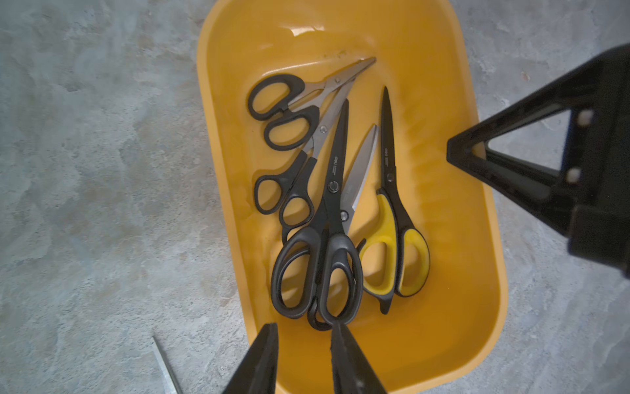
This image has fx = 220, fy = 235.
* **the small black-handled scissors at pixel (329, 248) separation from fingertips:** 0.072 metres
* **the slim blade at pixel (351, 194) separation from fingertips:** 0.112 metres
